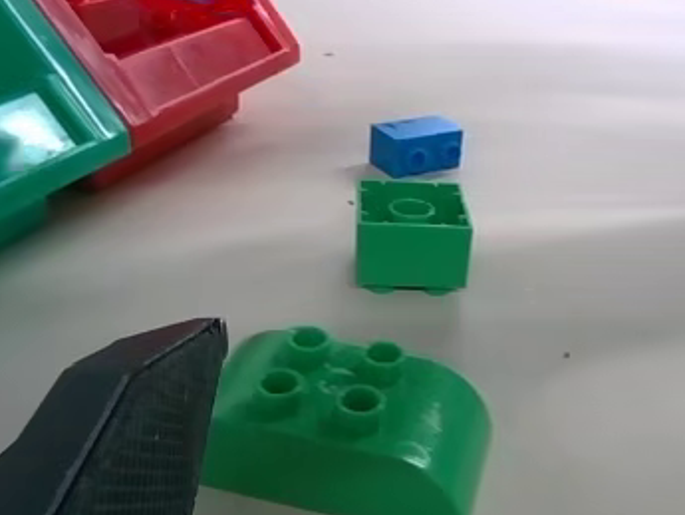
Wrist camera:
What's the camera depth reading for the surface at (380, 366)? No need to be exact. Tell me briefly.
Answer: 15 centimetres.
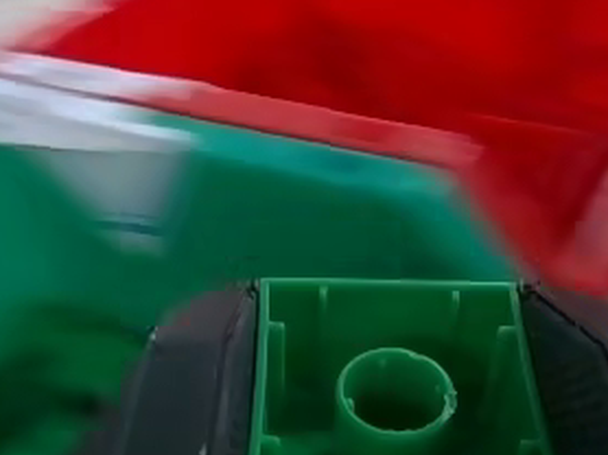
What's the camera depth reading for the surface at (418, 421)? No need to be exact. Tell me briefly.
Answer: 10 centimetres.
